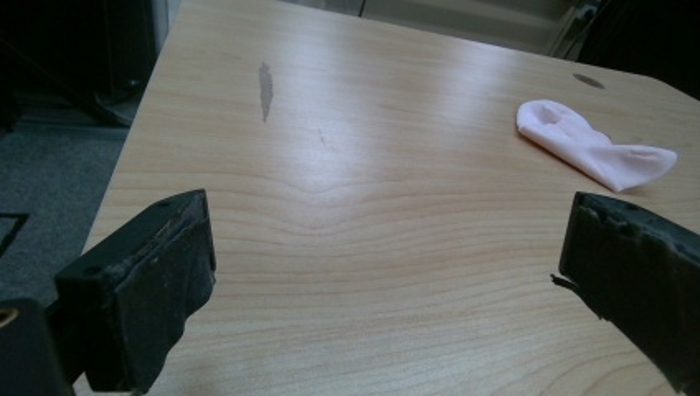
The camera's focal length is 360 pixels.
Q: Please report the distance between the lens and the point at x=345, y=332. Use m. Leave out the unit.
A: 0.130
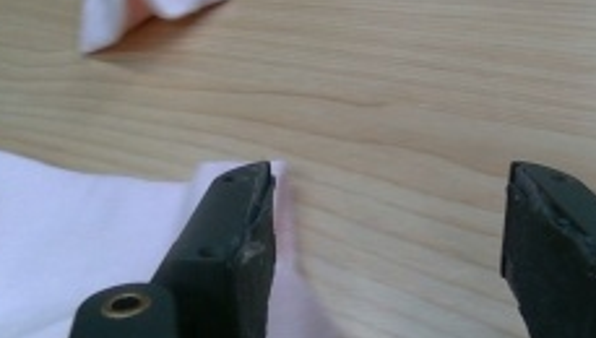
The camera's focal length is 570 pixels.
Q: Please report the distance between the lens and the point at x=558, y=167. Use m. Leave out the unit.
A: 0.149
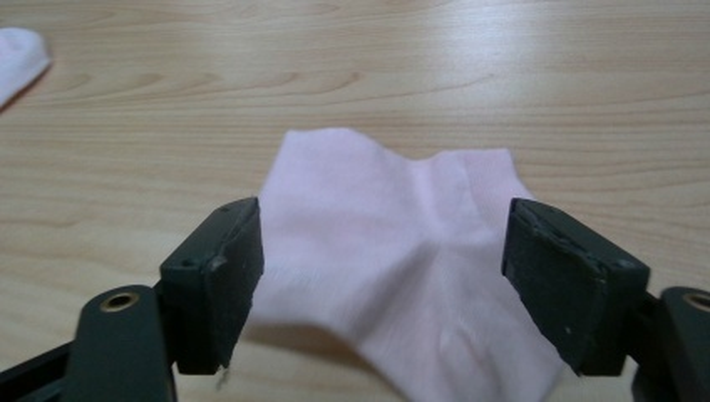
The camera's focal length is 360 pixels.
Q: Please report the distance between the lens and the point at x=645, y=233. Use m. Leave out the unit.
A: 0.125
